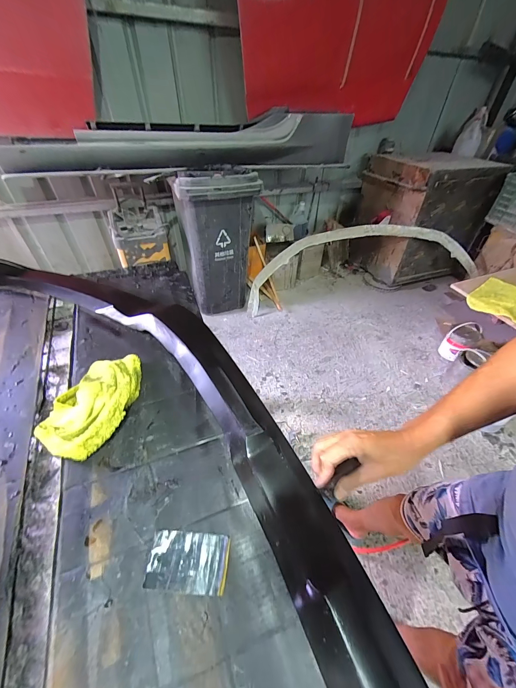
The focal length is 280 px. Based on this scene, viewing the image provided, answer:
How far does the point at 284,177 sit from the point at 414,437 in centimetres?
215.2

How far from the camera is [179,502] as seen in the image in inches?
18.30

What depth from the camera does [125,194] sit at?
177.5 centimetres

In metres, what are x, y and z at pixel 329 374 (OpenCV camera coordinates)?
(0.431, 0.182, 1.691)

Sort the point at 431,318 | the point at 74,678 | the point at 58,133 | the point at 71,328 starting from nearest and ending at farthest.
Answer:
the point at 74,678 → the point at 71,328 → the point at 58,133 → the point at 431,318

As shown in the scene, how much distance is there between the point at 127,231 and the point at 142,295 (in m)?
1.136

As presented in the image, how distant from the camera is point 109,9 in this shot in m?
1.397

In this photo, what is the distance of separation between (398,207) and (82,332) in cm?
213.0

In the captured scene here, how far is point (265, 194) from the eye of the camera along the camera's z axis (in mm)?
2033

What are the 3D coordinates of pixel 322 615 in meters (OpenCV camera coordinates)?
(0.079, 0.331, 0.343)

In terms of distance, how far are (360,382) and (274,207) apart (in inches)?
57.04

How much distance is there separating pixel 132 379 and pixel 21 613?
0.364 meters

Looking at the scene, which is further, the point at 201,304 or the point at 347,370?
the point at 201,304

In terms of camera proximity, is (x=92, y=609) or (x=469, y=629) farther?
(x=469, y=629)

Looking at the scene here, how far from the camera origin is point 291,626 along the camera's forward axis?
368mm

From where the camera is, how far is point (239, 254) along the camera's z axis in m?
1.829

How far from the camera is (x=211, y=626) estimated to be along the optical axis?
1.206 ft

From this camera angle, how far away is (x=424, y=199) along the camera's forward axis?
1.879 m

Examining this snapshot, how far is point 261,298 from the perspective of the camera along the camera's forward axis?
7.459 feet

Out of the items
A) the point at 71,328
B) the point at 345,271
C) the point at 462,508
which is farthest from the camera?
the point at 345,271

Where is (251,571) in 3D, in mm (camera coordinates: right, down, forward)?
(-10, 327, 405)

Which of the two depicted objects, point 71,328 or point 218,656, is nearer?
point 218,656

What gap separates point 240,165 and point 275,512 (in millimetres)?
1698
